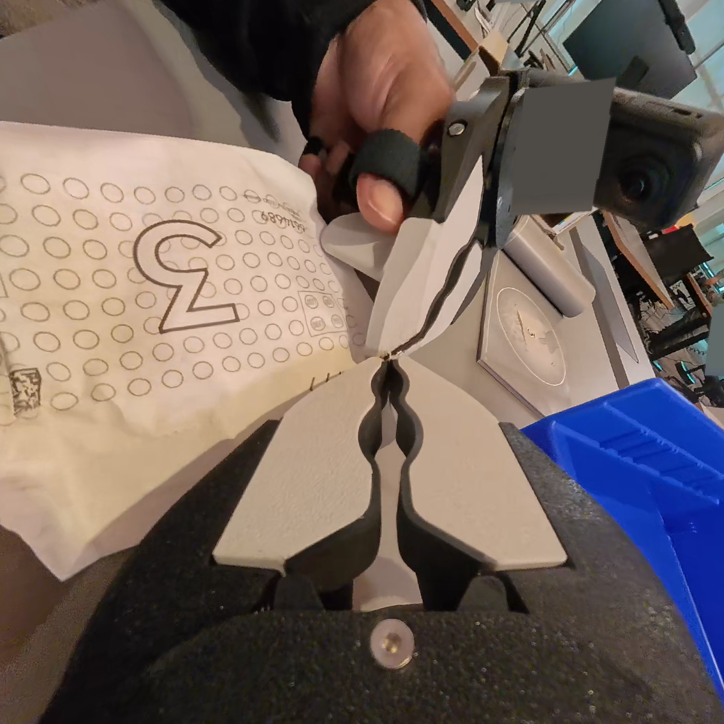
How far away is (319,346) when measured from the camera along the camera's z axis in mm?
141

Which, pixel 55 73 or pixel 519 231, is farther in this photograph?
pixel 519 231

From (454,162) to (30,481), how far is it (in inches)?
6.33

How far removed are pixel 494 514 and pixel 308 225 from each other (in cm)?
13.3

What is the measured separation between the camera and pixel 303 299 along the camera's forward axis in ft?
0.469

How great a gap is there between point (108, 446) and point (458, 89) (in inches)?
21.87

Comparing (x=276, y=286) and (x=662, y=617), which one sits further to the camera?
(x=276, y=286)

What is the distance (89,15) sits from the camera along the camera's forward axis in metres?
0.209

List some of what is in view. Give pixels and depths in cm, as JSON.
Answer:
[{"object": "grey table", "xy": [93, 68], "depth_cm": 19.5}, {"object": "blue bin", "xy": [689, 497], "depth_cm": 29.4}, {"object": "grey booklet", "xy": [532, 330], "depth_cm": 35.9}, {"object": "bag", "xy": [117, 306], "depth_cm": 10.9}]

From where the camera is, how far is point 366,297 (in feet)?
0.546

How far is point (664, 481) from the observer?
26.4 cm

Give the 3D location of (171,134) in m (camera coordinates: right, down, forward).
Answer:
(-0.094, -0.113, 0.204)

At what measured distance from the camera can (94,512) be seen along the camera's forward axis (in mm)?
101

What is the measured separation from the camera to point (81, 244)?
0.352ft

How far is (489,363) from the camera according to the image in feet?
0.913

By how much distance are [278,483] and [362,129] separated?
0.621 feet

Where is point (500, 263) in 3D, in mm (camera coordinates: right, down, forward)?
(146, -102, 384)
